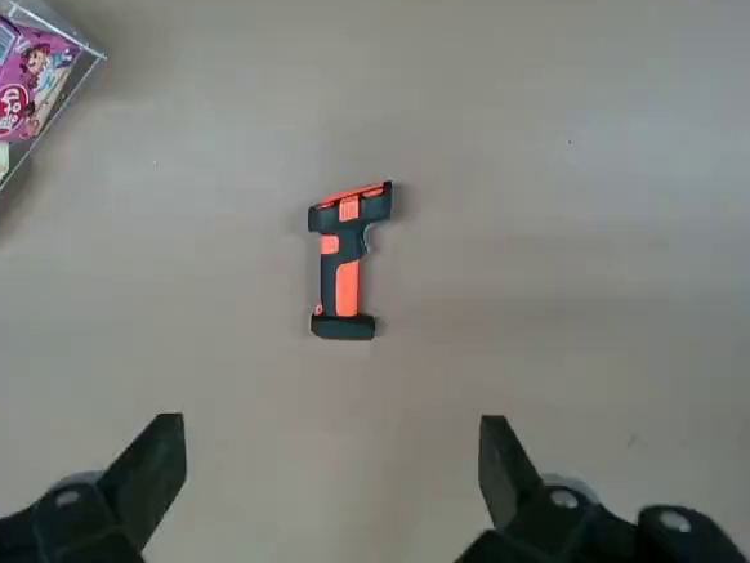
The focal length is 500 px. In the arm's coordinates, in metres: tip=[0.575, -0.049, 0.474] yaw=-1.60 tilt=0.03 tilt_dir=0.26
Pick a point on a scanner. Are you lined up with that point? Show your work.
Scanner: pixel (346, 258)
Spot straight below the gripper: (364, 263)
Gap right in the image ≈ -0.020 m
Gap up in the image ≈ 0.010 m
Image right, in the arm's axes = (cos(yaw), sin(yaw)) = (cos(-1.60), sin(-1.60)) = (-0.029, -1.000)
Image up, in the arm's axes = (-sin(yaw), cos(yaw)) = (1.000, -0.029)
Move = gap right * image right + gap up * image up = -0.020 * (-0.029, -1.000) + 0.010 * (1.000, -0.029) = (0.011, 0.020) m
Target = tip + move = (0.575, -0.049) + (0.011, 0.020) = (0.586, -0.029) m
Length of the move = sqrt(0.011^2 + 0.020^2) = 0.023 m
Lined up (within 0.02 m)? 0.023 >= 0.02, so no
